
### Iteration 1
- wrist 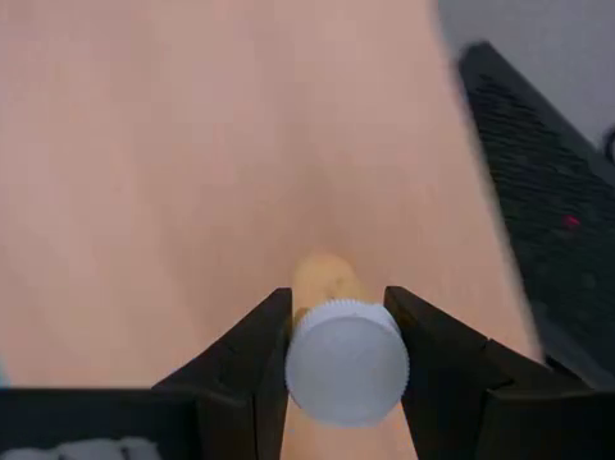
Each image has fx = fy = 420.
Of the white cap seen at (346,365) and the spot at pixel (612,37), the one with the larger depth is the spot at pixel (612,37).
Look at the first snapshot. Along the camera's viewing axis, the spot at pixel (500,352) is 3in out.
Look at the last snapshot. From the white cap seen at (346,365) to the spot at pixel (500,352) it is 1in.

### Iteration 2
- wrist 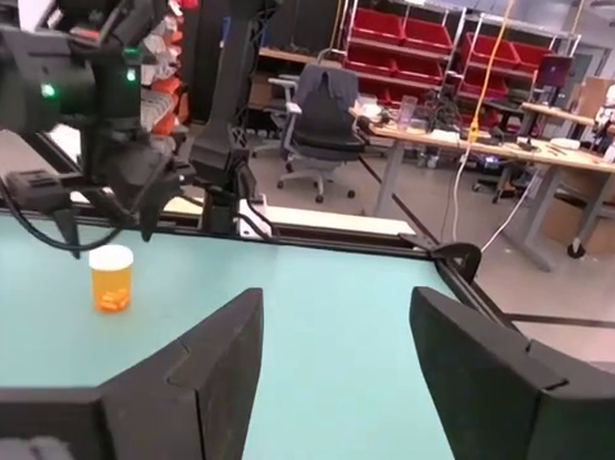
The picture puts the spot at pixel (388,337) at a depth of 20in.
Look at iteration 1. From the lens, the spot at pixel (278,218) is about 6in away.
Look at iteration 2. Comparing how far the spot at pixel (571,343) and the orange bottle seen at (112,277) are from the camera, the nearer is the orange bottle seen at (112,277).
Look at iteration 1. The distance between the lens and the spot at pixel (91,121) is 6in.
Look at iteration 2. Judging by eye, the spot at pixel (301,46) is 165in from the camera.
